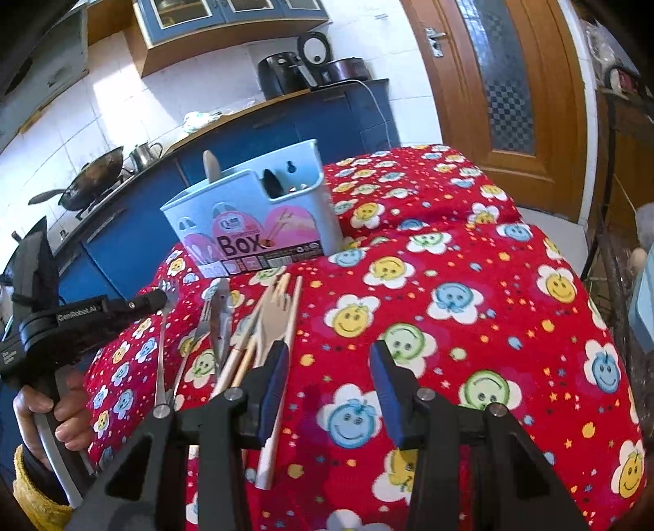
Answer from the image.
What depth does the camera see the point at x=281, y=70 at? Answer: 34.1in or so.
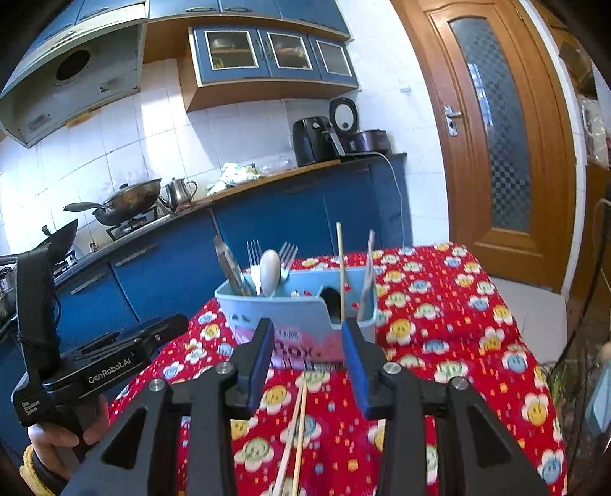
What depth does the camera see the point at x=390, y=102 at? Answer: 46.5in or so.
